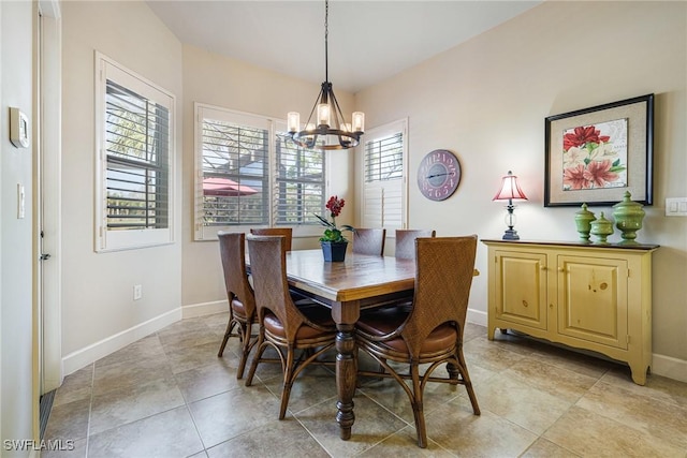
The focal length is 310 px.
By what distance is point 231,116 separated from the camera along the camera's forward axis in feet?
12.0

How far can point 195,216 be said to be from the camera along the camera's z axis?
344cm

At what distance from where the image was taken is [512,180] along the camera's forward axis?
9.09ft

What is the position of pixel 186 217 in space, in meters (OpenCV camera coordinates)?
(-1.71, -0.13, 3.38)

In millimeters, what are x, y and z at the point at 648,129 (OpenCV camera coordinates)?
(2160, -706, 2199)

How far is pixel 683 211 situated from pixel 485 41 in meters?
2.25

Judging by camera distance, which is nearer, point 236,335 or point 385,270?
point 385,270

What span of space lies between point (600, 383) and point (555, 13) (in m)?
2.94

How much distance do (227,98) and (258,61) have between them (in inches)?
23.5

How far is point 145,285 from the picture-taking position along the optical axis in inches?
113

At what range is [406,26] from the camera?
3088 mm

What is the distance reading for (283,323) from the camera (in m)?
1.72

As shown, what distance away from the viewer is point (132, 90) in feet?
8.82

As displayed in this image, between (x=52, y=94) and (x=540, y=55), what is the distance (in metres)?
3.82

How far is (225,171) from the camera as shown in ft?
11.9

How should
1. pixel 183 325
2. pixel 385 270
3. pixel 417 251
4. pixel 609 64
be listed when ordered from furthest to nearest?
pixel 183 325
pixel 609 64
pixel 385 270
pixel 417 251

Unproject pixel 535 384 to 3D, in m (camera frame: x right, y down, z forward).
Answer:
(1.26, 1.02, 2.04)

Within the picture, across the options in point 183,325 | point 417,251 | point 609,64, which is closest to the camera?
point 417,251

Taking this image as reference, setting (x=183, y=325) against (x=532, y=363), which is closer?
(x=532, y=363)

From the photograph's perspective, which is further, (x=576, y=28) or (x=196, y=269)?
(x=196, y=269)

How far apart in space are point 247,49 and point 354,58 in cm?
123

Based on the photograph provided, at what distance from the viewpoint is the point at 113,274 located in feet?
8.34

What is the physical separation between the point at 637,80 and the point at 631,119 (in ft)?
0.95
